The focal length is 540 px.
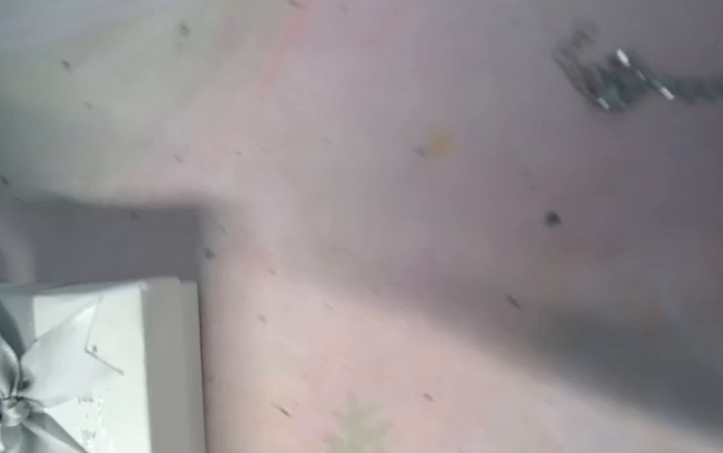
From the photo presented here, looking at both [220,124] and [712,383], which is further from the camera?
[220,124]

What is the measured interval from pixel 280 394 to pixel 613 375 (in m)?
0.086

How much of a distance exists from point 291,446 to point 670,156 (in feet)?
0.382

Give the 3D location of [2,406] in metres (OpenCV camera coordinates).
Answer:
(-0.107, 0.049, 0.138)

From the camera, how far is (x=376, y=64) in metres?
0.159

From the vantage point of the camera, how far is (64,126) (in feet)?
0.596

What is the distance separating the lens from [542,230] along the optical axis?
0.487 ft

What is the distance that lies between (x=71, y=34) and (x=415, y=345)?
0.149 m

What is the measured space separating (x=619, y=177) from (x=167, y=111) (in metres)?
0.125

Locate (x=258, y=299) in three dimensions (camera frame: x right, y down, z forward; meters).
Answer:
(-0.032, 0.021, 0.163)

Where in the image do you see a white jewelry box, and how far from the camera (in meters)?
(151, 378), 0.138 meters

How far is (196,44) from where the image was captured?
17.1 centimetres

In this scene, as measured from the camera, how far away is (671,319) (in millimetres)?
142

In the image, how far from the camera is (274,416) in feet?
0.527

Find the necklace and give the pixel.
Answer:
(617, 78)

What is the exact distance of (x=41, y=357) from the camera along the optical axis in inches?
5.44

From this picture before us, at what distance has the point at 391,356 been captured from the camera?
0.506 ft
